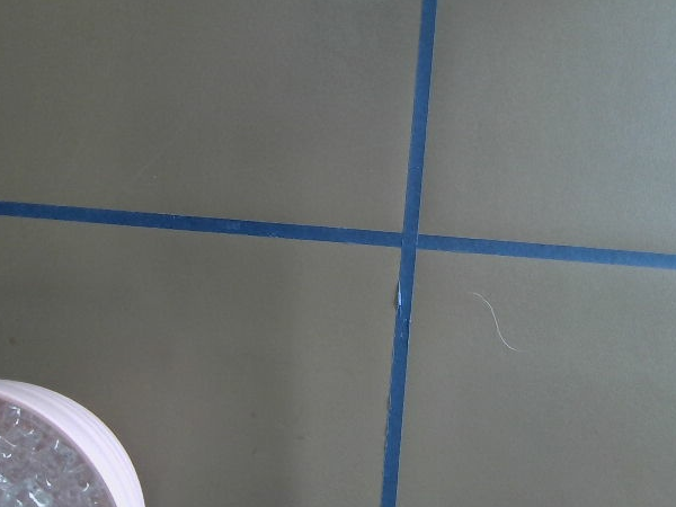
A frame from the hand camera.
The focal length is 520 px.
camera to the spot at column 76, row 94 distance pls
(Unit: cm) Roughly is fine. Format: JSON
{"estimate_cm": 36}
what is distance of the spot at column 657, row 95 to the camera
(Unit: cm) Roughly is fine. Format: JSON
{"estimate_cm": 36}
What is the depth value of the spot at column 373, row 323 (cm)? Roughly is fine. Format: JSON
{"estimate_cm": 36}
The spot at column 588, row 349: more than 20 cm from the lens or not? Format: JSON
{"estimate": true}
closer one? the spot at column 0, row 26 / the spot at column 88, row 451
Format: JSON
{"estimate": "spot at column 88, row 451"}
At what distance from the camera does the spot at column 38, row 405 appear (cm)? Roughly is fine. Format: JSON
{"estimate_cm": 27}
